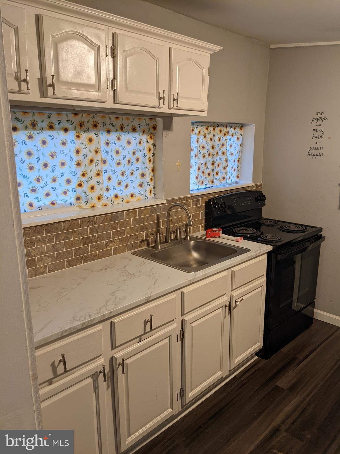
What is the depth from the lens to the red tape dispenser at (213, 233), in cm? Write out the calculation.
Edges: (206, 233), (221, 233)
Real size across the view ≈ 12.4 cm
Size in pixels = 221 − 206 = 15 px
Focal length ≈ 350 px
Depth = focal length × real size / size in pixels = 350 × 12.4 / 15 = 289.3 cm
